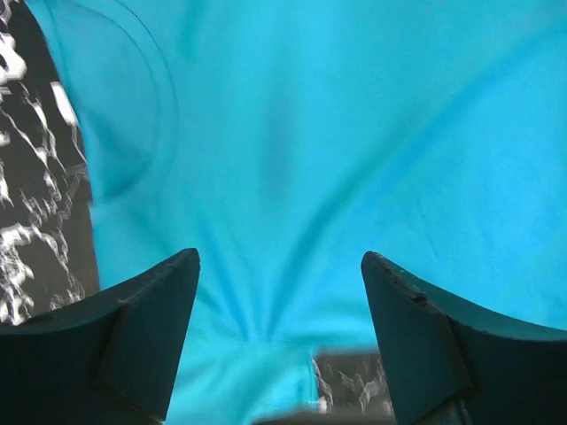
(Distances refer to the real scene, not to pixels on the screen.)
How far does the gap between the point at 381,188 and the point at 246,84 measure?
0.462 feet

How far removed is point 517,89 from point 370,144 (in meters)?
0.137

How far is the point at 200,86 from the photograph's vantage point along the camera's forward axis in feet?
0.894

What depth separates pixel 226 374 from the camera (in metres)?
0.314

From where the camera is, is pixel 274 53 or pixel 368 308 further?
pixel 368 308

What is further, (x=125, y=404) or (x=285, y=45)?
(x=285, y=45)

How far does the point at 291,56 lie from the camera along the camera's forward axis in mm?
274

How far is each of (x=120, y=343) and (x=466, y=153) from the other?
0.997ft

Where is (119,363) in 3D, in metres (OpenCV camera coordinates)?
(-0.039, 0.035, 0.081)

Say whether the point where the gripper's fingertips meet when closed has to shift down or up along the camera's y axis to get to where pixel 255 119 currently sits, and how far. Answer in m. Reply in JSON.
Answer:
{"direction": "up", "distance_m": 0.097}

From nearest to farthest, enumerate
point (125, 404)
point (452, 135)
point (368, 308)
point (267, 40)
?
point (125, 404), point (267, 40), point (452, 135), point (368, 308)

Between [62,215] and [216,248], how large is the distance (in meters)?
0.129

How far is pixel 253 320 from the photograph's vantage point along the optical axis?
30.8 centimetres

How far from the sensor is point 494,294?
12.73 inches

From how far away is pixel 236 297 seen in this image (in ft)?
0.996

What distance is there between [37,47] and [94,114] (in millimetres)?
63

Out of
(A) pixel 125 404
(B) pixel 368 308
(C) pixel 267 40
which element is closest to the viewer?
(A) pixel 125 404

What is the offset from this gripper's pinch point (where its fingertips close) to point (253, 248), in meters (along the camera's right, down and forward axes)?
(-0.025, 0.009, 0.149)

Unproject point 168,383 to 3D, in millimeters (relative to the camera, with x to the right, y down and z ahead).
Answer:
(-39, 57, 116)

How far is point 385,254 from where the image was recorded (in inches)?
12.10

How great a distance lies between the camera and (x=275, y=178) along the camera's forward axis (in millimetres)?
289

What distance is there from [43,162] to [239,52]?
179mm

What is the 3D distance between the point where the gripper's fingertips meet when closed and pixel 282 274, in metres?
0.157

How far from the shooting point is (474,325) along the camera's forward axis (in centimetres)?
7.3

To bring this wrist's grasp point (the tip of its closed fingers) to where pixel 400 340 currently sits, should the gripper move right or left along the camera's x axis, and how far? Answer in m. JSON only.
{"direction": "right", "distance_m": 0.037}

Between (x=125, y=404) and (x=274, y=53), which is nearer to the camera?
(x=125, y=404)

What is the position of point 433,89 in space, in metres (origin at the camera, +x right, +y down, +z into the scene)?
(0.124, -0.105, 0.286)
